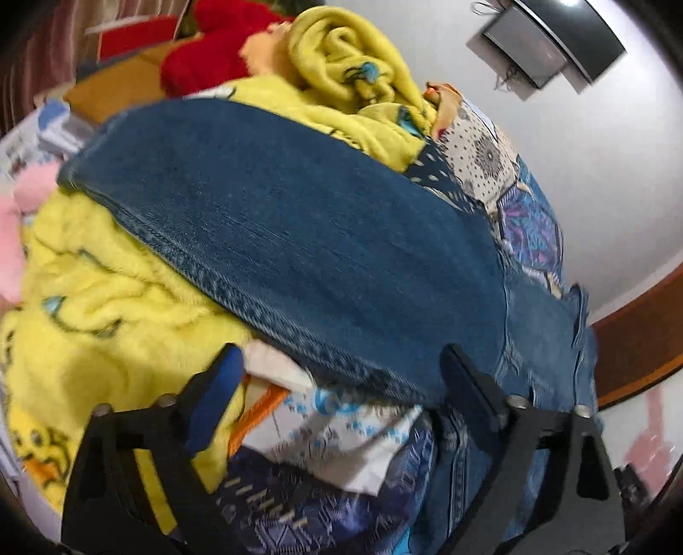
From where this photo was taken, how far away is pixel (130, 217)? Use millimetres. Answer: about 110 millimetres
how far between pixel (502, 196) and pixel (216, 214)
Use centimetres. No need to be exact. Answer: about 58 centimetres
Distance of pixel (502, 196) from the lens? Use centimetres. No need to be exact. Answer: about 49 centimetres
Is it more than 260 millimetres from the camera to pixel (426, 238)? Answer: no
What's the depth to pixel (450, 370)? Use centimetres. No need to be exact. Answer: about 10 centimetres
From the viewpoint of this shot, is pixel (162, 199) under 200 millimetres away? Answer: yes
